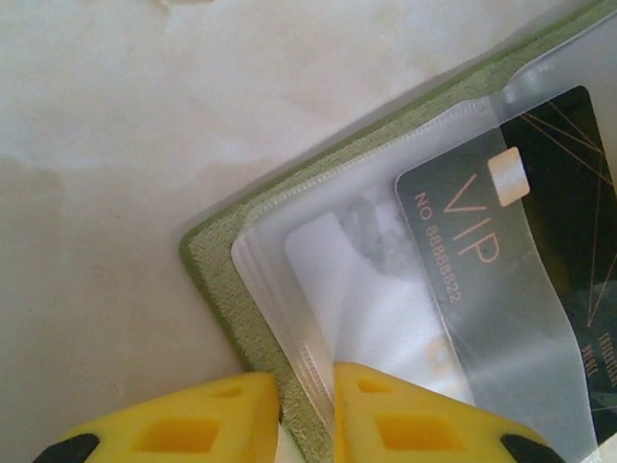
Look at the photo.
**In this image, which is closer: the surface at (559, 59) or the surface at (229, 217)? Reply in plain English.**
Closer: the surface at (229, 217)

